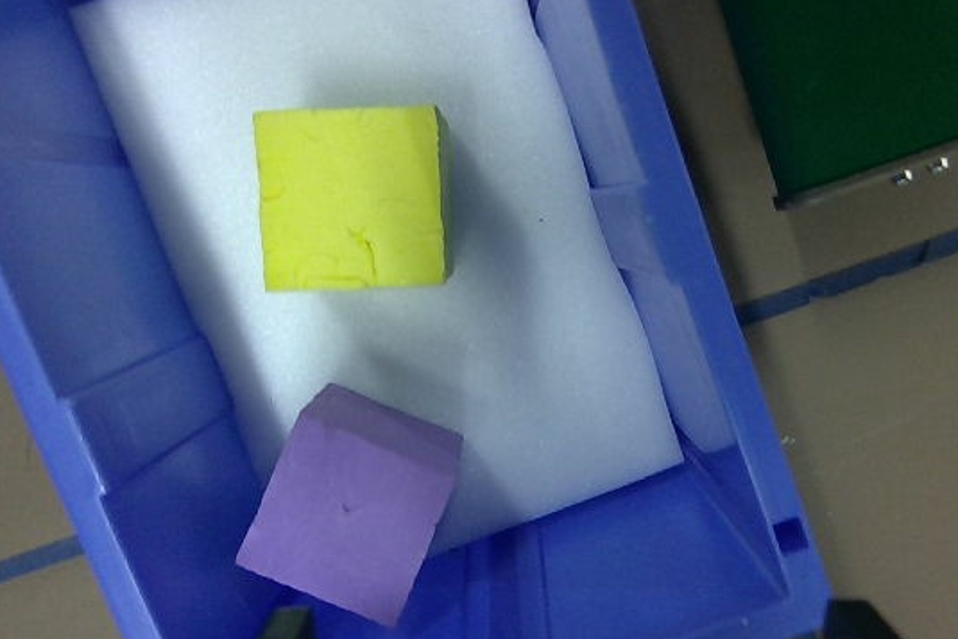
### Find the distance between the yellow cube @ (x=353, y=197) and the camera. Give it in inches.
Approximately 10.9 inches

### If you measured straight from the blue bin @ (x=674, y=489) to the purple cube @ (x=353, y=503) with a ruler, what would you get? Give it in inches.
Approximately 5.2 inches

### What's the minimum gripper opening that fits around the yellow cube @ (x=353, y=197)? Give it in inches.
Approximately 2.4 inches

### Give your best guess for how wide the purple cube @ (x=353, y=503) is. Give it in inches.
Approximately 2.3 inches

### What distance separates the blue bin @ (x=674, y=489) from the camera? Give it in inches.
Approximately 13.3 inches

